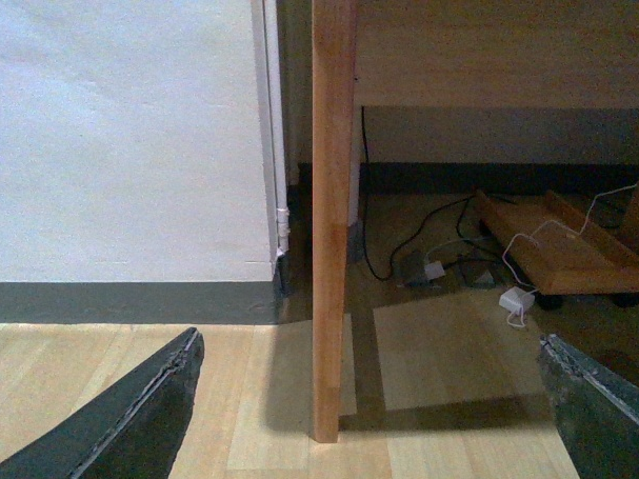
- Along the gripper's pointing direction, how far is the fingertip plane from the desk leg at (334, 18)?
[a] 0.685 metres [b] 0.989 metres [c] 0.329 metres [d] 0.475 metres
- c
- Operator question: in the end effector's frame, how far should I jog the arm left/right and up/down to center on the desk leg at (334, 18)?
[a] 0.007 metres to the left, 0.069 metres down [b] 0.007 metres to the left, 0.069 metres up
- b
